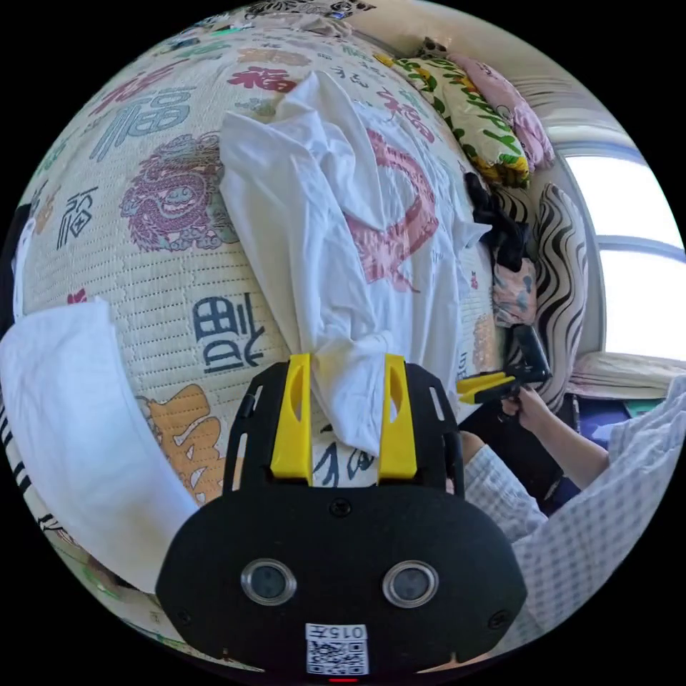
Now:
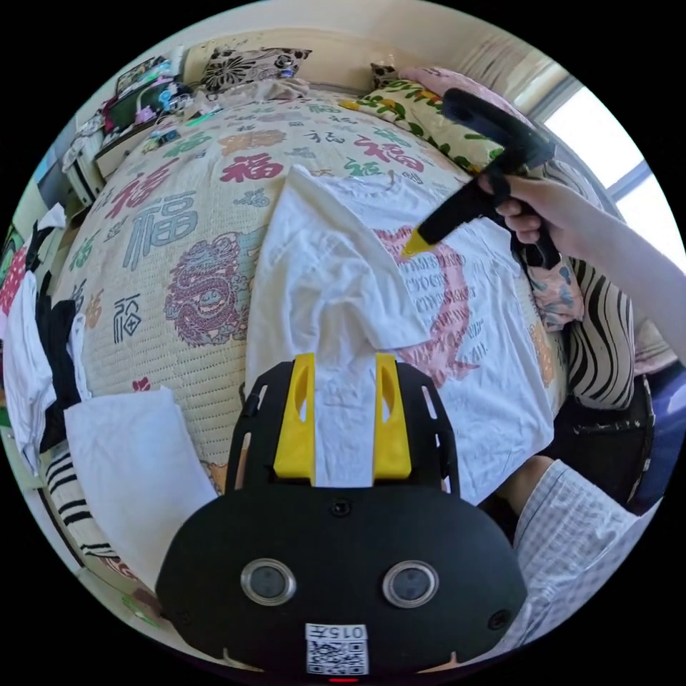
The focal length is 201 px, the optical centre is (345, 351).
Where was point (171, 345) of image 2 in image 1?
[120, 248]
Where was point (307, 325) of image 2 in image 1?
[286, 247]
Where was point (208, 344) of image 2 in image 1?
[164, 249]
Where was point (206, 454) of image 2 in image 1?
[146, 387]
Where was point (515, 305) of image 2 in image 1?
[476, 291]
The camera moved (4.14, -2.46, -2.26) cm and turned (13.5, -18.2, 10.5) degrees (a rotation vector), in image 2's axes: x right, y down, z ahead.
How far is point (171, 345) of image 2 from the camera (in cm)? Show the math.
In image 1: (120, 248)
Lens distortion: too large to triangulate
Depth by eye ≈ 22.9 cm
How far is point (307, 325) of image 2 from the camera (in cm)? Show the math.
In image 1: (286, 247)
Lens distortion: too large to triangulate
Depth by eye ≈ 28.3 cm
